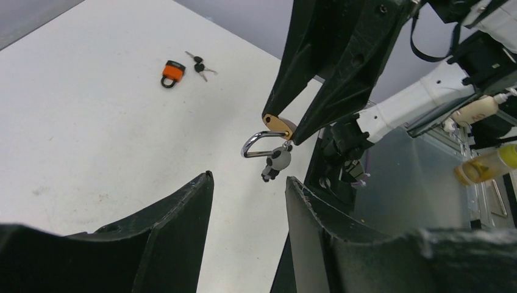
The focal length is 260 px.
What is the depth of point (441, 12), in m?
0.253
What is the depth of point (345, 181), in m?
0.663
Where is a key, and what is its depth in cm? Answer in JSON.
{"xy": [198, 59], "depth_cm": 69.4}
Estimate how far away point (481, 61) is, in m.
0.419
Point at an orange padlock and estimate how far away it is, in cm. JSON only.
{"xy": [173, 73], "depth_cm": 62.8}
